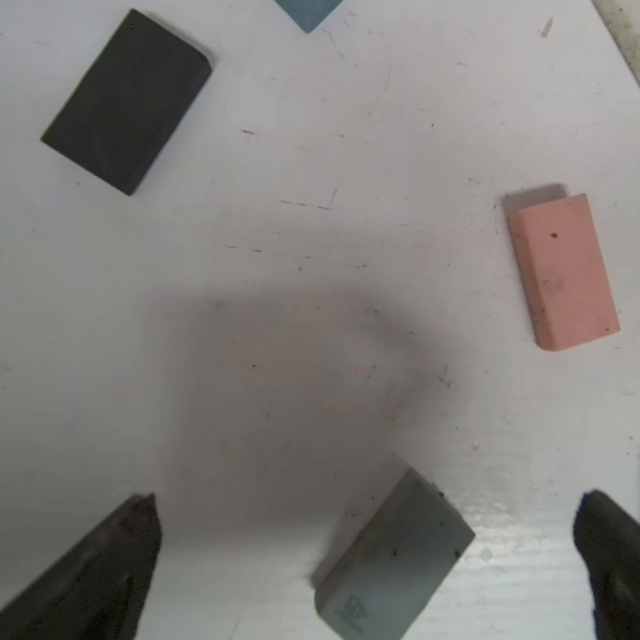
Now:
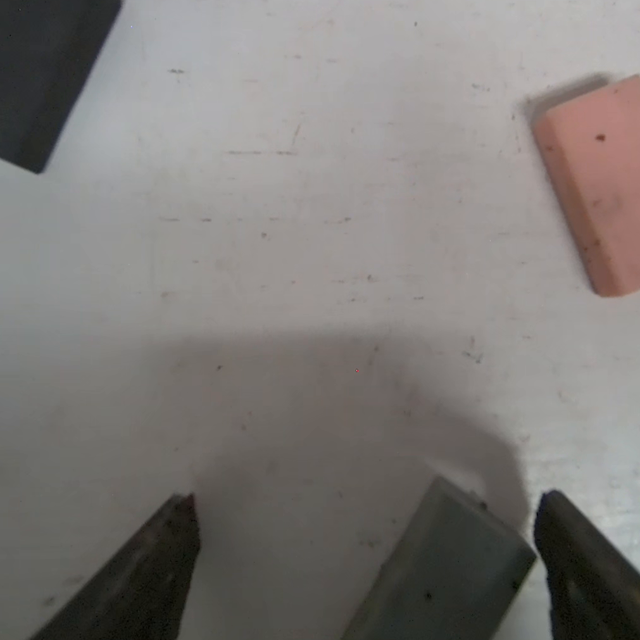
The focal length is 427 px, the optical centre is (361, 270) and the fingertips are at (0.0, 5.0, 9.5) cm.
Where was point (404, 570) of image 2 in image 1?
[378, 534]
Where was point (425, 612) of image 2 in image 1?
[390, 566]
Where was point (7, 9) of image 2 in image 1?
[128, 69]
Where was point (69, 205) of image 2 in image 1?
[151, 225]
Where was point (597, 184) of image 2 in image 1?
[547, 268]
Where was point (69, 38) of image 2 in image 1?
[173, 98]
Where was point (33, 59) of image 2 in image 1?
[143, 111]
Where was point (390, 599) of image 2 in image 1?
[365, 555]
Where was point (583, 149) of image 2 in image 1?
[541, 241]
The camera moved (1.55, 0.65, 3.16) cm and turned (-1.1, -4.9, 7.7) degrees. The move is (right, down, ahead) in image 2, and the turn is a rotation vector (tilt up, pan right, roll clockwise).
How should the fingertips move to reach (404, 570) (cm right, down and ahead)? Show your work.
In image 1: (378, 534)
Lens distortion: small
Without the rotation = (378, 534) rotated by (1.1, 4.9, -7.7) degrees = (449, 518)
Shift in y = 518 - 570 = -52 px
Pixels from centre = 518 - 270 = 248 px
Depth = (focal length * move down - pixels from centre * move ahead) / shift = (427 * 0.65 - 248 * 3.16) / (-52) = (277.55 - 783.68) / (-52) = -506.13 / (-52) = 9.7 cm
Right of the camera ~ 1.0 cm
Down from the camera ~ 6.4 cm
From the fingertips = (right, down, depth) - fingertips = (1.0, 6.4, 9.7) - (0.0, 5.0, 9.5) = (1.0, 1.4, 0.2) cm
If I closed now, would that point be between the fingertips? maybe
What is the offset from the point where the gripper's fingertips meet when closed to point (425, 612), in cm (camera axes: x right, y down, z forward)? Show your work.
In image 1: (390, 566)
Lens distortion: small
Without the rotation = (390, 566) rotated by (1.1, 4.9, -7.7) degrees = (465, 549)
Shift in y = 549 - 612 = -63 px
Pixels from centre = 549 - 270 = 279 px
Depth = (focal length * move down - pixels from centre * move ahead) / shift = (427 * 0.65 - 279 * 3.16) / (-63) = (277.55 - 881.64) / (-63) = -604.09 / (-63) = 9.6 cm
Right of the camera ~ 1.4 cm
Down from the camera ~ 7.2 cm
From the fingertips = (right, down, depth) - fingertips = (1.4, 7.2, 9.6) - (0.0, 5.0, 9.5) = (1.4, 2.2, 0.1) cm
If I closed now, would that point be between the fingertips? no
